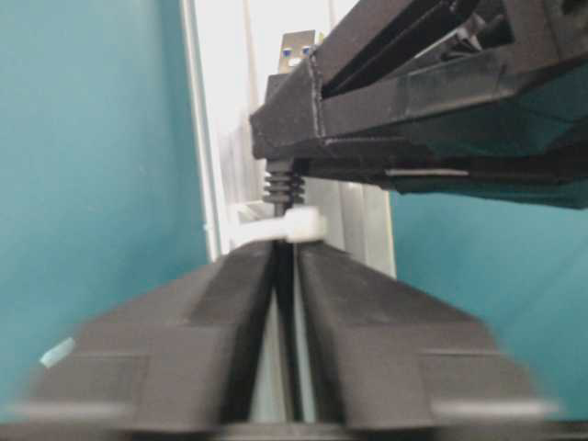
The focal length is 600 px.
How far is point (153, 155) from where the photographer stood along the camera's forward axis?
0.661 feet

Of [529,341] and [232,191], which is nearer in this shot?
[232,191]

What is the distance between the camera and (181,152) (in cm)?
20.4

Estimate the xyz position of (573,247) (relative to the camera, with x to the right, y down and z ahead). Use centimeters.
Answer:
(12.3, 0.8, 25.9)

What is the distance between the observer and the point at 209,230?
20.4 centimetres

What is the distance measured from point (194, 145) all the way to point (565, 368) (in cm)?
18.7

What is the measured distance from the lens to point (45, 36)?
0.189m

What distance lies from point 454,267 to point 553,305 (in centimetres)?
5.3

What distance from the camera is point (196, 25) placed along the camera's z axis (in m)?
0.199

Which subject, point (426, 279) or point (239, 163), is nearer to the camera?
point (239, 163)

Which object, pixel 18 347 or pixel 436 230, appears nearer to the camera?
pixel 18 347

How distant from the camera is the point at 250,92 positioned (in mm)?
205

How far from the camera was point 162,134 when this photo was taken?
20.2 centimetres

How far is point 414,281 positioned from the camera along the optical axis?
23.6 centimetres

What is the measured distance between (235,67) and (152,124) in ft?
0.112

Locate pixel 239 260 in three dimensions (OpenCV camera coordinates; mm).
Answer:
(-11, 7, 128)

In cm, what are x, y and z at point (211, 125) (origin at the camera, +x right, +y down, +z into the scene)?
(-2.6, -3.5, 20.0)

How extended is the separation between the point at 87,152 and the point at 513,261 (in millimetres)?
173

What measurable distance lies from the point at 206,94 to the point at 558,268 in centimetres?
16.7

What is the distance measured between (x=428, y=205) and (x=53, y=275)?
0.459ft

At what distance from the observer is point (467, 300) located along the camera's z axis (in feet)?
0.802
